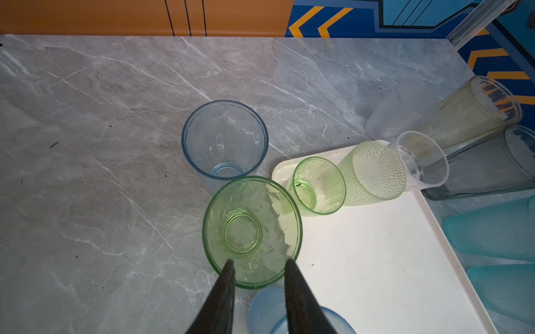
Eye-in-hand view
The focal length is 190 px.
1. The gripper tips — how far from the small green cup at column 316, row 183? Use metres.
0.23m
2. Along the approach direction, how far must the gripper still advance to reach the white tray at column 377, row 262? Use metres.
0.14m
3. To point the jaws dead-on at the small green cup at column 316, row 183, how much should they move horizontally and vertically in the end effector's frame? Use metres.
Right: 0.09m, then down: 0.08m
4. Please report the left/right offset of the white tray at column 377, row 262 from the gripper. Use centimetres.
Right: 19cm
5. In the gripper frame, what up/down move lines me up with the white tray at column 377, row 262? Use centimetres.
Down: 18cm
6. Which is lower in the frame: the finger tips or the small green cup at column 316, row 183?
The finger tips
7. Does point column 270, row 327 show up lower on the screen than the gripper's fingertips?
Yes
